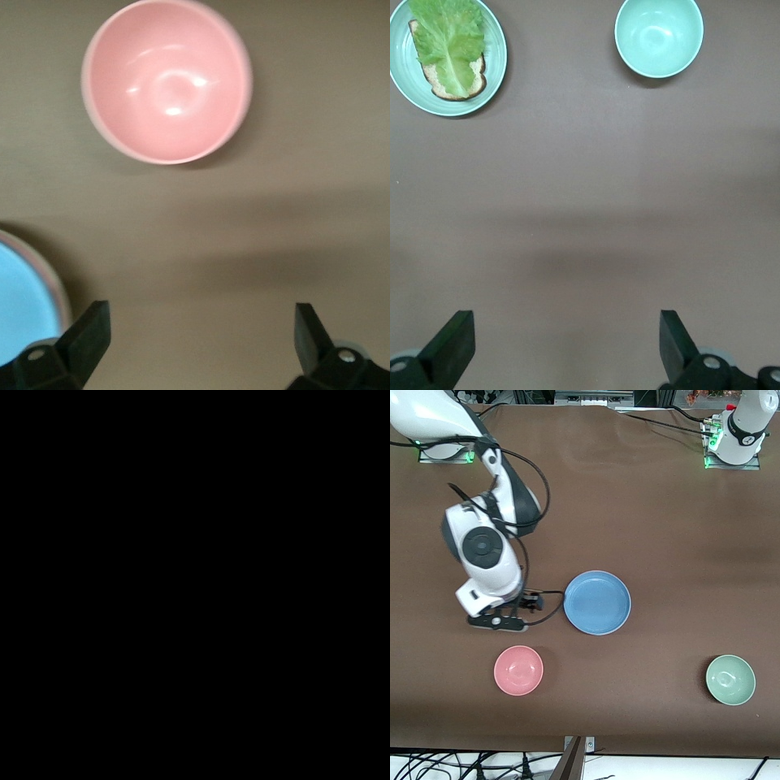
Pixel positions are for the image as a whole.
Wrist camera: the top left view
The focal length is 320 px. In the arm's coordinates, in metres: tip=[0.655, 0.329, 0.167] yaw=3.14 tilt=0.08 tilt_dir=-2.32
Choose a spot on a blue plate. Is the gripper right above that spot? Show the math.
Blue plate: pixel (1, 304)
Going straight down, the gripper lands at: (206, 243)
Gap right in the image ≈ -0.204 m
Gap up in the image ≈ -0.053 m
Image right, in the arm's axes = (cos(yaw), sin(yaw)) = (cos(3.14), sin(3.14)) = (-1.000, 0.002)
Image up, in the arm's axes = (-sin(yaw), cos(yaw)) = (-0.002, -1.000)
Move = gap right * image right + gap up * image up = -0.204 * (-1.000, 0.002) + (-0.053) * (-0.002, -1.000) = (0.204, 0.053) m
Goal = tip + move = (0.655, 0.329) + (0.204, 0.053) = (0.859, 0.382) m
Length of the move = sqrt(0.204^2 + 0.053^2) = 0.211 m
Lined up (within 0.02 m)? 0.211 >= 0.02, so no
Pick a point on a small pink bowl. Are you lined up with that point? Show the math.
Small pink bowl: pixel (167, 80)
Going straight down, the gripper lands at: (206, 243)
Gap right in the image ≈ -0.035 m
Gap up in the image ≈ 0.164 m
Image right, in the arm's axes = (cos(yaw), sin(yaw)) = (cos(3.14), sin(3.14)) = (-1.000, 0.002)
Image up, in the arm's axes = (-sin(yaw), cos(yaw)) = (-0.002, -1.000)
Move = gap right * image right + gap up * image up = -0.035 * (-1.000, 0.002) + 0.164 * (-0.002, -1.000) = (0.035, -0.164) m
Goal = tip + move = (0.655, 0.329) + (0.035, -0.164) = (0.690, 0.165) m
Length of the move = sqrt(0.035^2 + (-0.164)^2) = 0.168 m
Lined up (within 0.02 m)? 0.168 >= 0.02, so no
